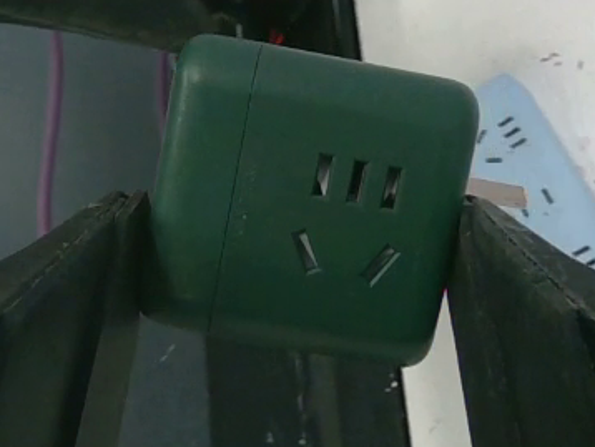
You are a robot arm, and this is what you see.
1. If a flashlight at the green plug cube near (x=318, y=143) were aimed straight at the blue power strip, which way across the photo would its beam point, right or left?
right
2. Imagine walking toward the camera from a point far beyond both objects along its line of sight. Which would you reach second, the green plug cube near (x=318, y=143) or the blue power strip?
the green plug cube
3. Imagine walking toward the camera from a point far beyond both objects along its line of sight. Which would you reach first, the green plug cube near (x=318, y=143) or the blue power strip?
the blue power strip
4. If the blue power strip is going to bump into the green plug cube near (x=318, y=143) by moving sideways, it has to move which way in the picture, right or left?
left
